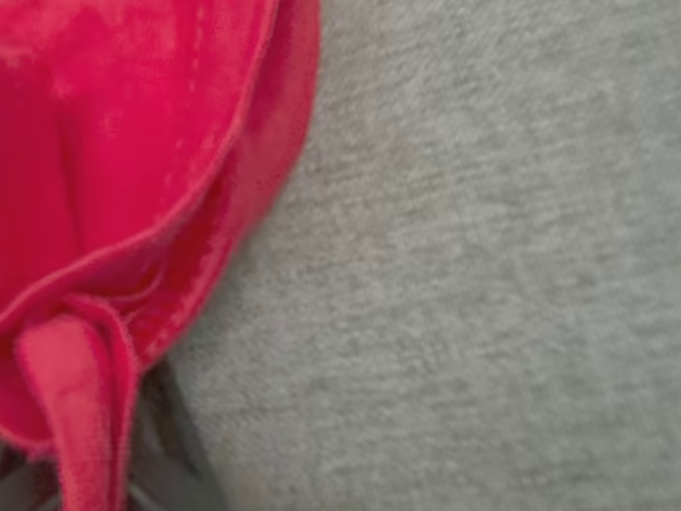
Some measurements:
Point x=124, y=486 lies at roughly 0.073 m from the camera.
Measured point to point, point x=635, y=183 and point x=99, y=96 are 0.060 m apart.
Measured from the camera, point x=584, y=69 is 0.099 m away.
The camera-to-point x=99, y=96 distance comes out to 0.096 m.
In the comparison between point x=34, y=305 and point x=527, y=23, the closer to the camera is point x=34, y=305.
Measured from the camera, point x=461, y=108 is 0.099 m away.
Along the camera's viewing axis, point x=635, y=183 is 0.095 m out.
